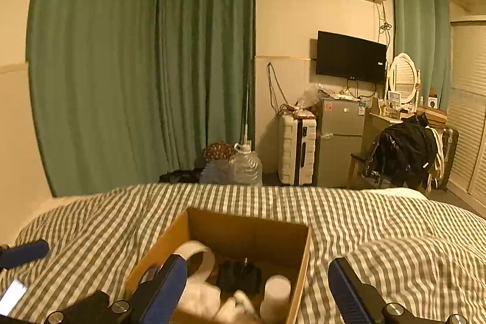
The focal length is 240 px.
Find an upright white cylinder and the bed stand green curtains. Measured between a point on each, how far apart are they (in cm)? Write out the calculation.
Upright white cylinder: at (276, 294), depth ≈ 28.1 cm
Bed stand green curtains: at (140, 69), depth ≈ 161.7 cm
Gap across the image ≈ 150.5 cm
Depth gap = 161.7 - 28.1 = 133.6 cm
Distance = sqrt(gap across the image^2 + depth gap^2) = sqrt(150.5^2 + 133.6^2) = 201.2 cm
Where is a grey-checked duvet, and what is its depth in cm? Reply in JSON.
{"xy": [376, 230], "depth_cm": 52.7}
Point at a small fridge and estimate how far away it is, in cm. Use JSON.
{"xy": [341, 140], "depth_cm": 196.4}
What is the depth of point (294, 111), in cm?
198.3
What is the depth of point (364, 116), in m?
1.895
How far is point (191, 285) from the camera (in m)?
0.342
